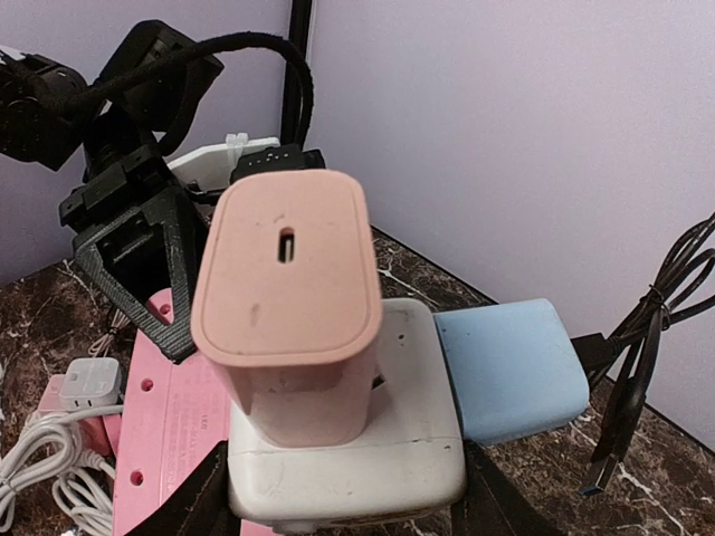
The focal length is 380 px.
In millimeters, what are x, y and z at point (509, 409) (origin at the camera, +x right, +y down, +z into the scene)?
(43, 37, 91)

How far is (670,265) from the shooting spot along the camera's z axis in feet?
0.380

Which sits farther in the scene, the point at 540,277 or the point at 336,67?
the point at 336,67

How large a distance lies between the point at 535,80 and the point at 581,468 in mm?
514

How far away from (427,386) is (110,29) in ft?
2.183

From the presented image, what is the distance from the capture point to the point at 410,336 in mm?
95

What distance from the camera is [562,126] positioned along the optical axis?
44.8 centimetres

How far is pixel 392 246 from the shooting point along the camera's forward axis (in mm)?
688

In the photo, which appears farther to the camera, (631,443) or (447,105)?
(447,105)

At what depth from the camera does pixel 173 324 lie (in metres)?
0.156

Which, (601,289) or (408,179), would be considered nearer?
(601,289)

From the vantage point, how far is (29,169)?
446 millimetres

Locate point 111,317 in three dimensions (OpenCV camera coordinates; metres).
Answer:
(-0.323, 0.067, 0.453)

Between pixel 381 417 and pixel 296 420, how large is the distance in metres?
0.026

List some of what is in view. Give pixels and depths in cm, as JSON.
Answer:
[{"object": "pink plug", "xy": [285, 302], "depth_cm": 5.3}, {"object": "white cube", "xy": [346, 447], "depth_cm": 7.8}]

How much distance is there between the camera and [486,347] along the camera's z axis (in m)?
0.102

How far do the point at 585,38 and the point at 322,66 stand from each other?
0.510 metres

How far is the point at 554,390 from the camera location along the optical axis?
93 mm
